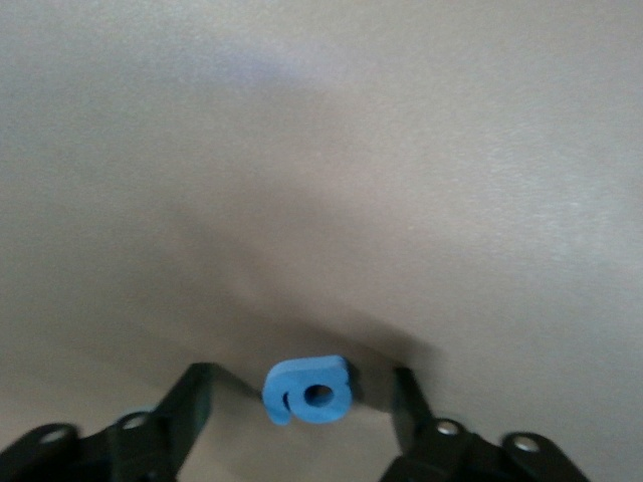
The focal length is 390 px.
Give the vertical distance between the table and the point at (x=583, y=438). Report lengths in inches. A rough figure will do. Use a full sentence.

Relative to the table, the height of the point at (x=583, y=438) is 0 inches.

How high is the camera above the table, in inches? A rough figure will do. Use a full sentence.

The camera is 5 inches above the table.

